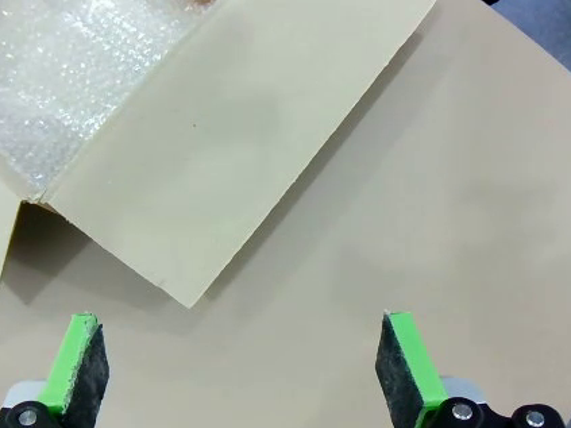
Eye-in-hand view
[request] In this picture, how far from the camera is point (60, 135) (mm)? Just the number.
[reply] 376
[request] which is deeper point (536, 39) or point (142, 411)
[reply] point (536, 39)
[request] Find the real distance, not the image one, between point (228, 362) and point (285, 30). [mm] Just the number.
[reply] 254
